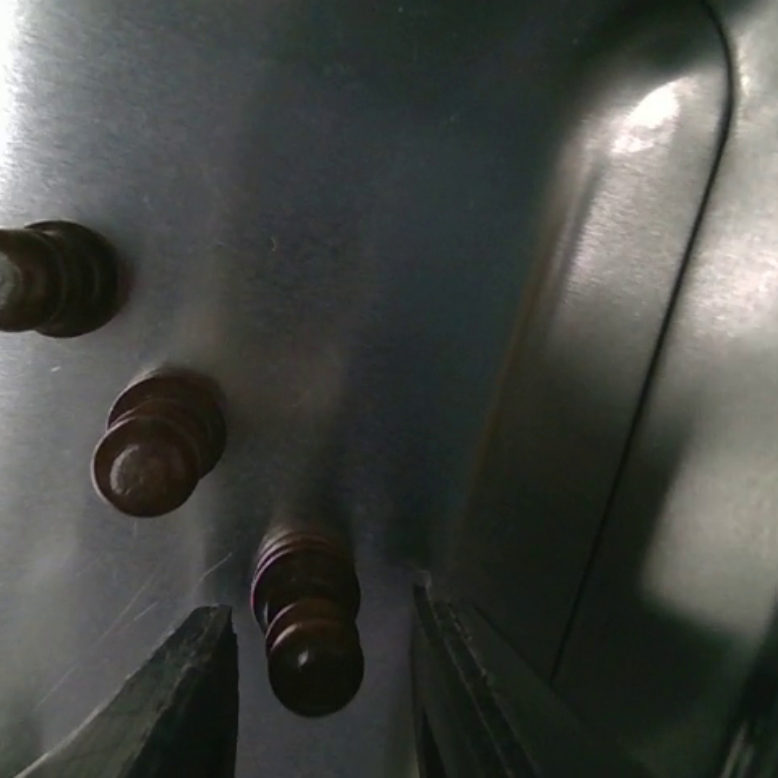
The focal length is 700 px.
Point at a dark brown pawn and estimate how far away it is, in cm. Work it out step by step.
Pixel: (33, 274)
Opposite edges: (34, 224), (34, 329)
Span in the image = 329 − 224 = 105 px
Physical span ≈ 1.1 cm
Depth = focal length × physical span ÷ span in the image = 700 × 1.1 ÷ 105 = 7.3 cm
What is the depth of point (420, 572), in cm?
10.8
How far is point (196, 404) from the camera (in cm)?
9.3
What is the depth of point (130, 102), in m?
0.093
